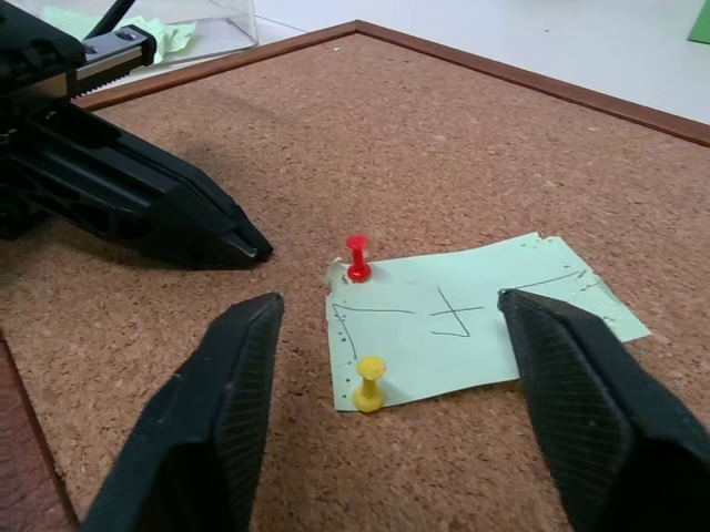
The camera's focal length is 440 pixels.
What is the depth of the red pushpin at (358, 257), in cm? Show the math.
Real size ≈ 1.4 cm
Opposite edges: (358, 235), (359, 281)
Size in pixels = √((359 − 358)² + (281 − 235)²) = 46 px
Distance = focal length × real size ÷ size in pixels = 440 × 1.4 ÷ 46 = 13.4 cm
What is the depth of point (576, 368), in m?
0.075
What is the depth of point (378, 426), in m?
0.102
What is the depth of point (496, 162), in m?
0.187
